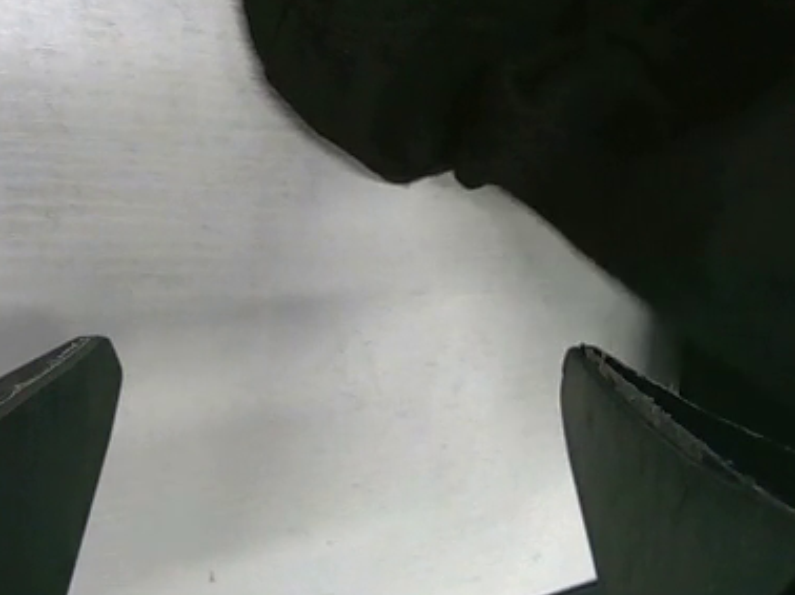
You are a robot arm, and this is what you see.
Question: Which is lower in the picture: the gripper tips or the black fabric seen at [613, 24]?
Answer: the gripper tips

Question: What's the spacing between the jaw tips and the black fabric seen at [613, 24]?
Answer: 119 mm

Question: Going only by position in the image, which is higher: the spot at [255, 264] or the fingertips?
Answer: the spot at [255, 264]

